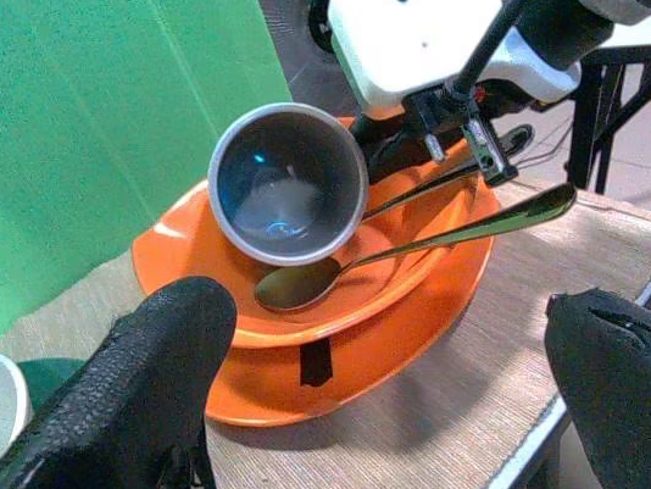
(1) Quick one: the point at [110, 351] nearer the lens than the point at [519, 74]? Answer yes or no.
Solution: Yes
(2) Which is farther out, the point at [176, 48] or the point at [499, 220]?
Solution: The point at [176, 48]
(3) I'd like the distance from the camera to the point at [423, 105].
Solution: ~7.5 in
